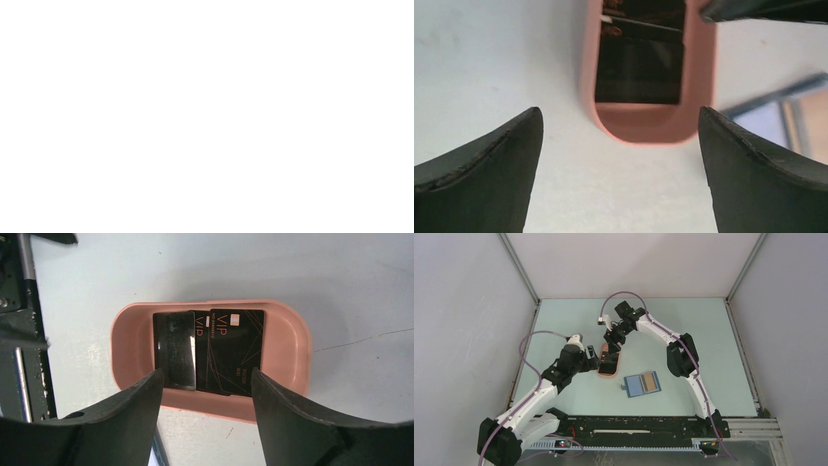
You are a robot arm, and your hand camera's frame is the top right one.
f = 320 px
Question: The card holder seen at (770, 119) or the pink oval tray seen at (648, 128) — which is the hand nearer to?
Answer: pink oval tray

